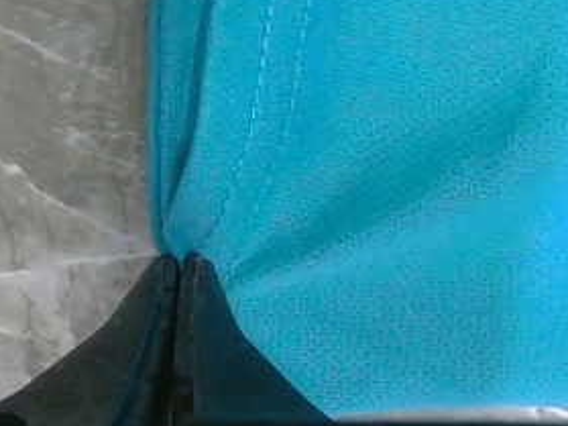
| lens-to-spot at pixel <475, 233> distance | 15.9 cm |
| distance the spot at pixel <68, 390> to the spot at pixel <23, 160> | 7.7 cm |
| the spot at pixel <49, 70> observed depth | 14.5 cm |
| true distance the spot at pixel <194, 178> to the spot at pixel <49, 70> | 3.4 cm |
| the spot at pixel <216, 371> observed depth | 9.3 cm |
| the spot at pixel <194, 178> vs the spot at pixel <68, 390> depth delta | 6.3 cm |
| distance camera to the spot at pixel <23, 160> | 15.1 cm |
